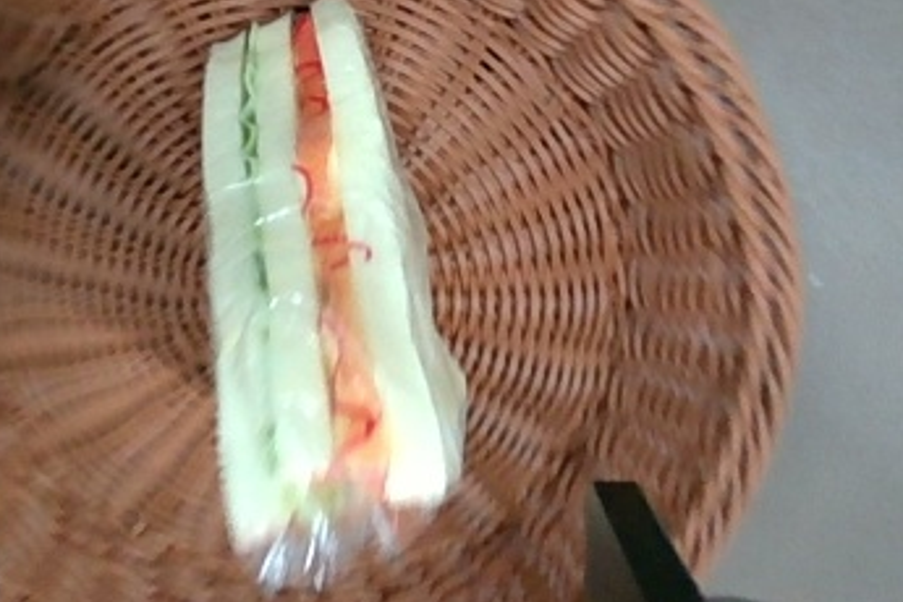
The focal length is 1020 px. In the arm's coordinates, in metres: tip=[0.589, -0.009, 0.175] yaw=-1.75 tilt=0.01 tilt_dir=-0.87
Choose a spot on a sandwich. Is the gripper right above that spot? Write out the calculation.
Sandwich: at (312, 289)
Going straight down, the gripper lands at: (313, 351)
Error right in the picture ≈ -0.001 m
Error up in the picture ≈ 0.012 m
Picture right, in the arm's axes = (cos(yaw), sin(yaw)) = (cos(-1.75), sin(-1.75)) = (-0.178, -0.984)
Picture up, in the arm's axes = (-sin(yaw), cos(yaw)) = (0.984, -0.178)
Move = error right · picture right + error up · picture up = -0.001 · (-0.178, -0.984) + 0.012 · (0.984, -0.178) = (0.012, -0.001) m
New position = tip + move = (0.589, -0.009) + (0.012, -0.001) = (0.601, -0.010) m
Length of the move = √(0.012² + (-0.001)²) = 0.012 m
Lined up (within 0.02 m)? 0.012 < 0.02, so yes
